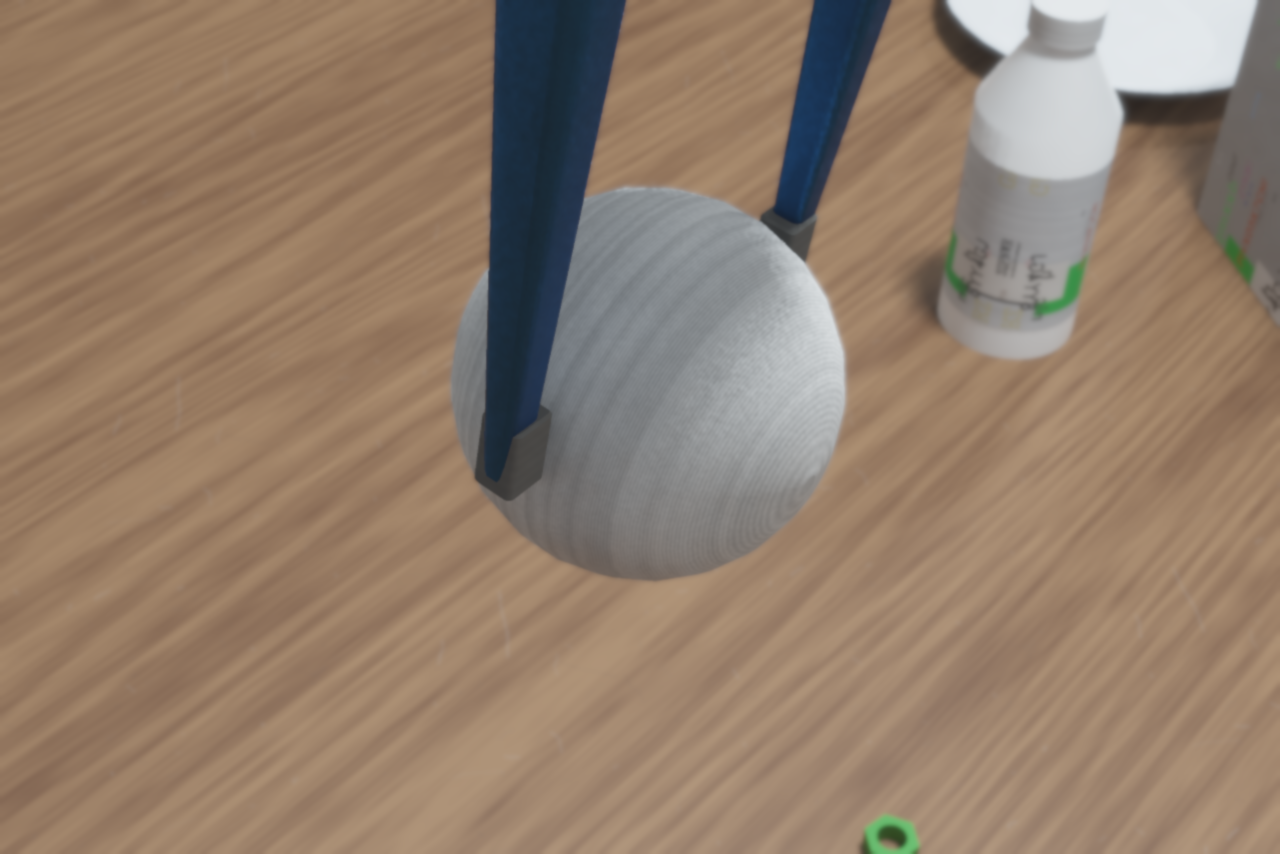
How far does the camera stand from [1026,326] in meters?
0.819

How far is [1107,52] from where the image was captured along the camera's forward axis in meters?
1.021

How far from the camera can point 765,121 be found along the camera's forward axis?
3.165 feet

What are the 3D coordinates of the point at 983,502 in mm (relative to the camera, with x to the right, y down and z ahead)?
(135, 30, 762)

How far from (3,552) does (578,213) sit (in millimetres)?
517

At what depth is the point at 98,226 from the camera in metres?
0.877

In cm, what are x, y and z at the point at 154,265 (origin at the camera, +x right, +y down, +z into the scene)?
(-21.5, -7.1, 85.6)

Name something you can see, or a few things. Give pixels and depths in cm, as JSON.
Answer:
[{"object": "ball", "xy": [670, 390], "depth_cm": 29.6}]

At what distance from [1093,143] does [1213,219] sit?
166 millimetres

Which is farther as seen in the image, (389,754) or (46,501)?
(46,501)

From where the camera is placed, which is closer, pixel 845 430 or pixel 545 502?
pixel 545 502

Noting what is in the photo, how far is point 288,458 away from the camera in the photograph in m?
0.765

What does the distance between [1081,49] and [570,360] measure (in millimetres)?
503

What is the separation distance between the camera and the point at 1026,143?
76.2 centimetres

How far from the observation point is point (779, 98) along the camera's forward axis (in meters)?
0.981

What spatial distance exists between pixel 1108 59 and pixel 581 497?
78.3 cm

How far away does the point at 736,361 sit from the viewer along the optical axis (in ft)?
0.982

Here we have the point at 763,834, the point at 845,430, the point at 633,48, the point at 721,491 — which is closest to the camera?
the point at 721,491
